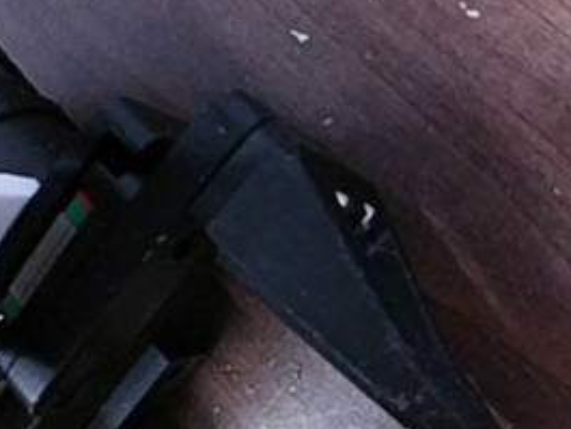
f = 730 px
* **further back: the surface at x=182, y=402 or the surface at x=513, y=169:** The surface at x=182, y=402
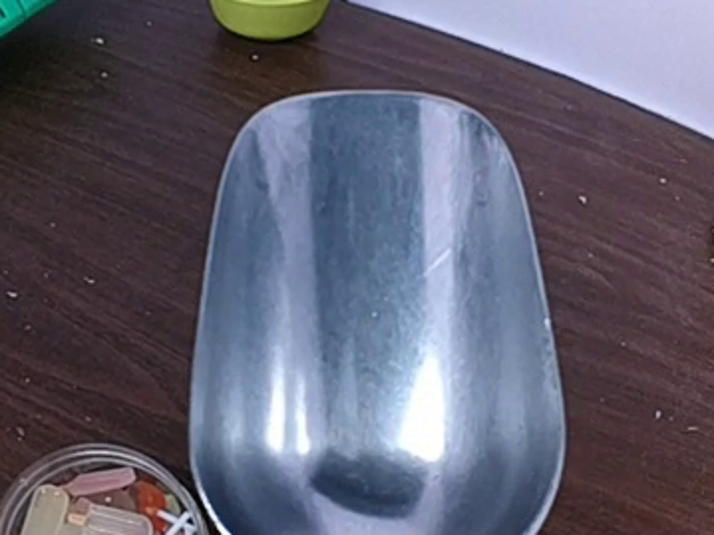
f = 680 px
* **further back: the surface at x=70, y=520 or the surface at x=261, y=386:** The surface at x=70, y=520
